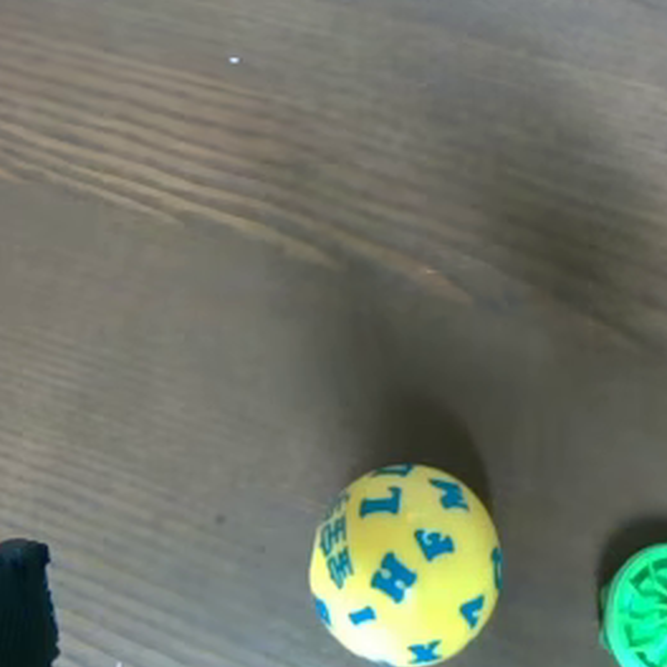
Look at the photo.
the ball at (408, 544) camera distance (inches) ... 10.0
object width the ball at (408, 544) (inches) ... 2.5
